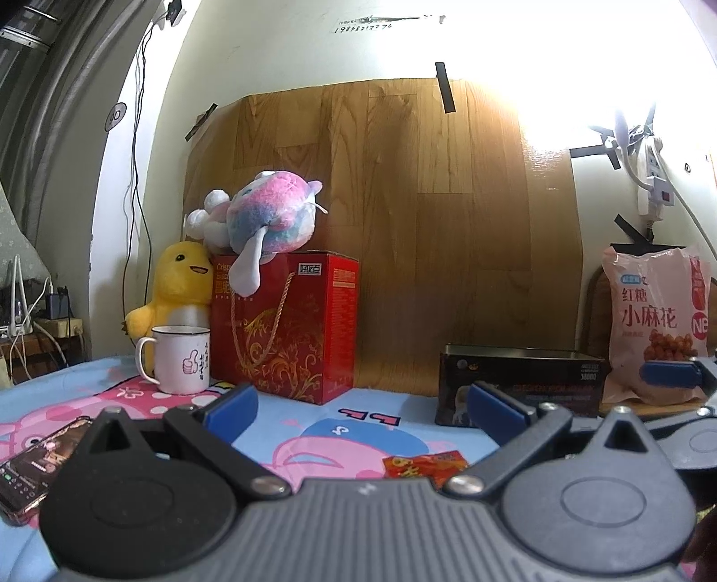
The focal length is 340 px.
Of the surface at [362, 180] and the surface at [322, 540], the shallower in depth is the surface at [322, 540].
Measured from the camera, the closer of the surface at [182, 265] and the surface at [204, 158] is the surface at [182, 265].
The surface at [352, 65] lies at roughly 55 centimeters from the camera.
From the lens, the surface at [482, 123] is about 49 centimeters away.
The surface at [586, 225] sits 45 centimeters from the camera.
The straight-line distance between the surface at [352, 65] and the surface at [482, 123] is 28 centimeters.
